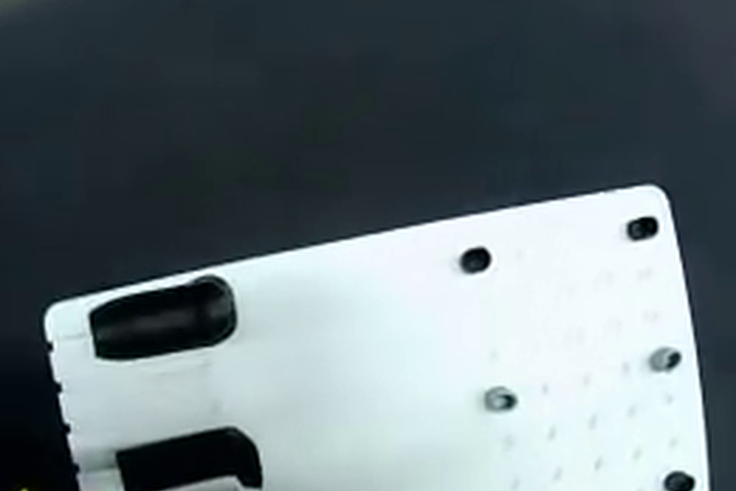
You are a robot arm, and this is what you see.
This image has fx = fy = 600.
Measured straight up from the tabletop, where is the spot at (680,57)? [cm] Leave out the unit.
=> 0.0
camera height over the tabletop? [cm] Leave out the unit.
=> 25.8
